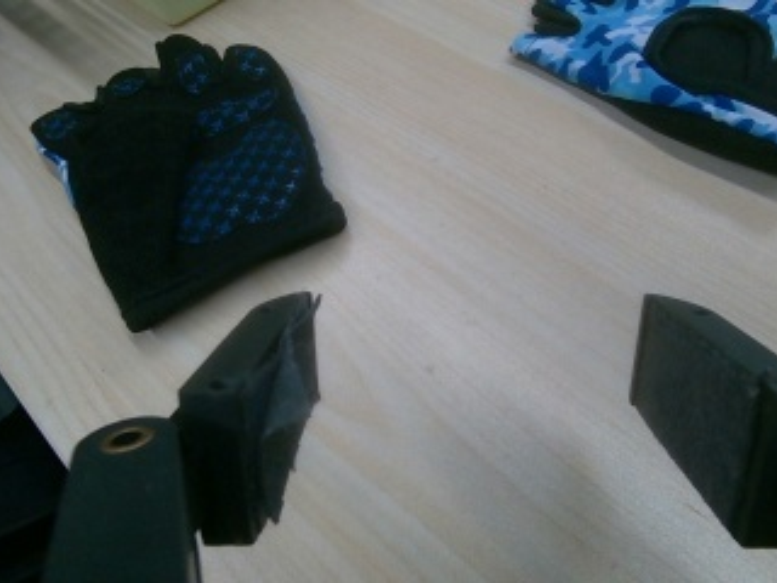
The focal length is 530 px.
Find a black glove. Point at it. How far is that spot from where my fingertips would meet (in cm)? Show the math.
Where the fingertips would meet: at (467, 322), depth ≈ 11.2 cm
Black glove: at (190, 171), depth ≈ 17.5 cm
Ahead = object depth - fingertip depth = 17.5 - 11.2 = 6.3 cm
Right of the fingertips ≈ -8.7 cm
Down from the fingertips ≈ -4.7 cm
Straight-line distance = sqrt(ahead^2 + right^2 + down^2) = sqrt(6.3^2 + (-8.7)^2 + (-4.7)^2) = 11.7 cm
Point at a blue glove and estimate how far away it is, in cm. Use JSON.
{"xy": [715, 61], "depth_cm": 18.5}
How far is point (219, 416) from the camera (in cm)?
6.3
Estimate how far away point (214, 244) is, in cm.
15.7
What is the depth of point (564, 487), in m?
0.127
